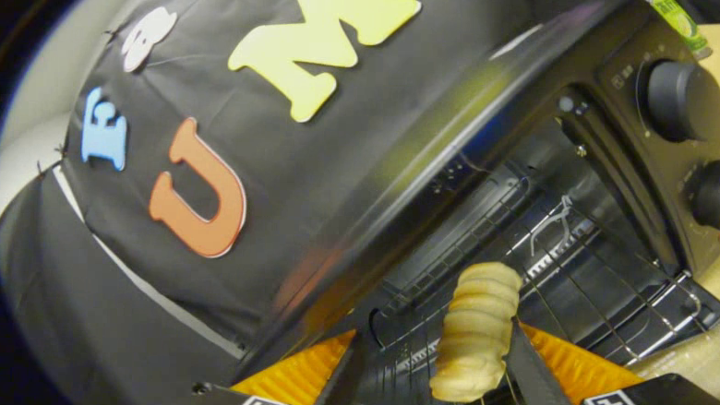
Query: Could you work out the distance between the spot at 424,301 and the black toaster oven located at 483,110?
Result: 26.3cm.
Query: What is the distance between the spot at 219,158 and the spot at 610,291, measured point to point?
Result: 72.7cm.
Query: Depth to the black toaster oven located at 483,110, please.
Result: 7.3cm.
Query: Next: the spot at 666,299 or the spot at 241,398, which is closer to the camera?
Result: The spot at 241,398.
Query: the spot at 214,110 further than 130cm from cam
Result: No.
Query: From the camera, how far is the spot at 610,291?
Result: 13.1cm.
